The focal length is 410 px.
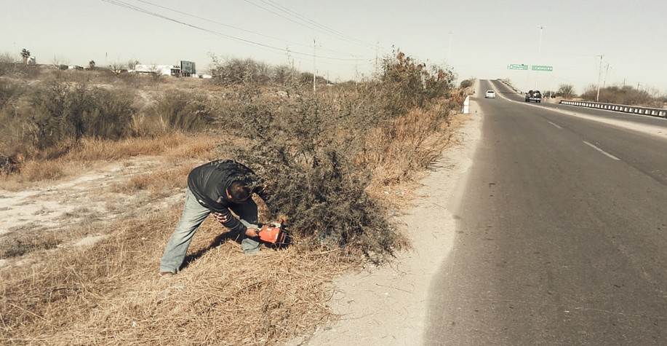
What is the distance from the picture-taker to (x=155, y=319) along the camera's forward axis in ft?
10.9

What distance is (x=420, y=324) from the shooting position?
3402 mm

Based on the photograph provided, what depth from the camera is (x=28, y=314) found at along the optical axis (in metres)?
3.48

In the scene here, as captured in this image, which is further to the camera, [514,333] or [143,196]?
[143,196]

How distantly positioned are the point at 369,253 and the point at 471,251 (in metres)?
1.23

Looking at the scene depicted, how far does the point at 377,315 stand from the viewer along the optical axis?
11.6 ft

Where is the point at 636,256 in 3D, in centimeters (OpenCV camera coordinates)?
(339, 94, 463)

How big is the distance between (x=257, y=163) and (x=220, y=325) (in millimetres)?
1948

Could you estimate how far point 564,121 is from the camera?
73.8 ft

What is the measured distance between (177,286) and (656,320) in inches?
164

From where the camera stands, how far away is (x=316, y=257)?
14.7 ft

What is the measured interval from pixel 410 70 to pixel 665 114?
24.9 meters

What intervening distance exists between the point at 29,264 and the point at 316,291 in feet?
11.3

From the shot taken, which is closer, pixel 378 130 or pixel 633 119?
pixel 378 130

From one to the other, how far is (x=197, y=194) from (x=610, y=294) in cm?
409

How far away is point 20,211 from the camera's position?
275 inches

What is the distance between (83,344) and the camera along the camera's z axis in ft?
10.0

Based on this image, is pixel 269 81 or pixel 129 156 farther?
pixel 129 156

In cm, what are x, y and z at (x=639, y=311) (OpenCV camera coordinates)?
(261, 118, 353)

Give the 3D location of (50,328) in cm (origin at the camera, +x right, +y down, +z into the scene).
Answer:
(-226, 124, 331)

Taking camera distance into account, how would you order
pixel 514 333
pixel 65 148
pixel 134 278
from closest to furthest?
pixel 514 333
pixel 134 278
pixel 65 148

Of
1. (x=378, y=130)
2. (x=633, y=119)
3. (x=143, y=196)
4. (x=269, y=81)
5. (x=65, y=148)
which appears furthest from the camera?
(x=633, y=119)

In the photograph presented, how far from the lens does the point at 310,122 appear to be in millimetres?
4660
